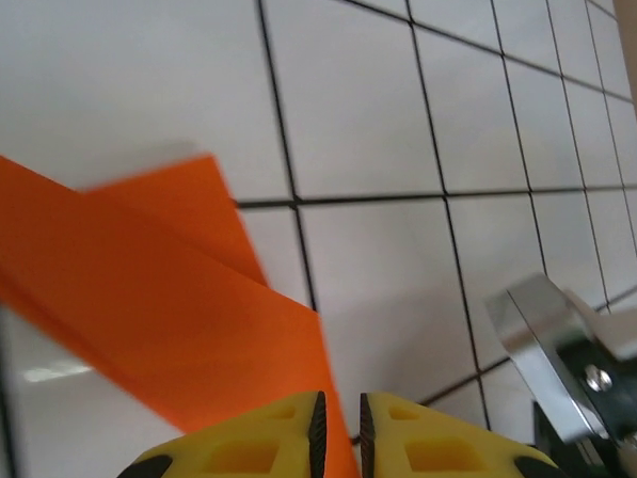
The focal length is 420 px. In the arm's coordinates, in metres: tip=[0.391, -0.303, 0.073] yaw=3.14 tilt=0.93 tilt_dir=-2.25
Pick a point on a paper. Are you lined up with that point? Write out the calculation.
Paper: pixel (179, 319)
Where the gripper would land if it went straight down: (223, 390)
Gap right in the image: about -0.017 m
Gap up in the image: about 0.023 m
Image right, in the arm's axes = (cos(yaw), sin(yaw)) = (cos(3.14), sin(3.14)) = (-1.000, 0.002)
Image up, in the arm's axes = (-sin(yaw), cos(yaw)) = (-0.002, -1.000)
Move = gap right * image right + gap up * image up = -0.017 * (-1.000, 0.002) + 0.023 * (-0.002, -1.000) = (0.017, -0.023) m
Target = tip + move = (0.391, -0.303) + (0.017, -0.023) = (0.408, -0.326) m
Length of the move = sqrt(0.017^2 + (-0.023)^2) = 0.029 m
Lined up (within 0.02 m)? 0.029 >= 0.02, so no
